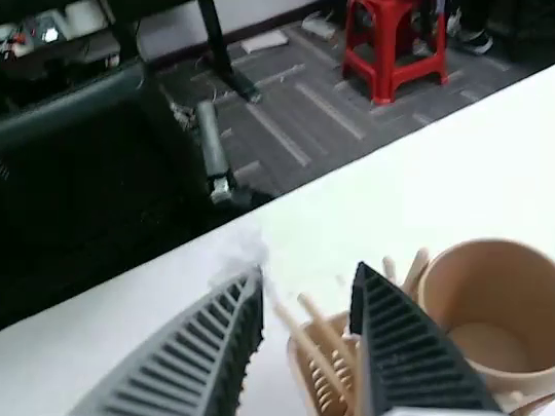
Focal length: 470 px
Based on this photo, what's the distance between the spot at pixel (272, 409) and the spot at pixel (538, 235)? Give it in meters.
Just about 0.28 m.
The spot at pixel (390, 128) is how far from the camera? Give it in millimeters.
Somewhere near 1571 mm.
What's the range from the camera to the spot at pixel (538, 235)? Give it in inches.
Around 17 in.
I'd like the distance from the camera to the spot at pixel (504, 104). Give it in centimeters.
About 53 cm from the camera.
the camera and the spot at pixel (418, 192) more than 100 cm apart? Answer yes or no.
No
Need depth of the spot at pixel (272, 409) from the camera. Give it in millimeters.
Approximately 362 mm.
